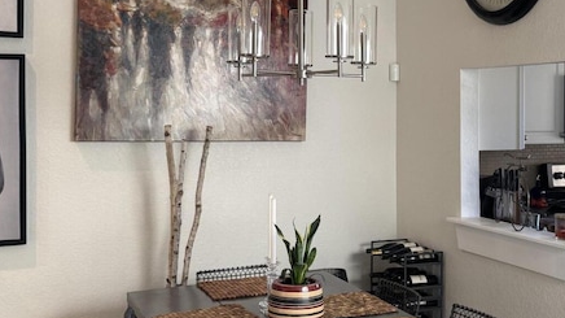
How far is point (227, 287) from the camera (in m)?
3.298
